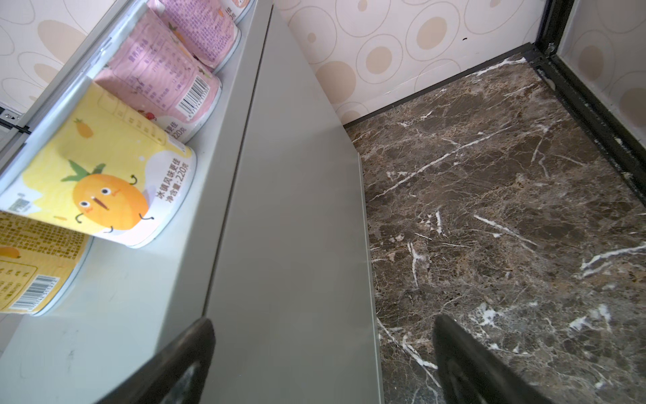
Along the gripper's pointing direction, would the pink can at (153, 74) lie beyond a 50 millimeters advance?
yes
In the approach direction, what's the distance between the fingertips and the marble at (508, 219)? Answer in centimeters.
23.7 centimeters
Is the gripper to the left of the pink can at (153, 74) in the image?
no
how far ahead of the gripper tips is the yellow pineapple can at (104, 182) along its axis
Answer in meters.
0.042 meters
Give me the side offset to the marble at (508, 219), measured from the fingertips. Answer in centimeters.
29.3 centimeters to the right
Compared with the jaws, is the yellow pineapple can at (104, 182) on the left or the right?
left
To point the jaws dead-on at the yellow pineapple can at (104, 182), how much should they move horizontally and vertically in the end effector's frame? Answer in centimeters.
10.5 centimeters to the left / 4.5 centimeters up
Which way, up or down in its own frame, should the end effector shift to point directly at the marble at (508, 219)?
down
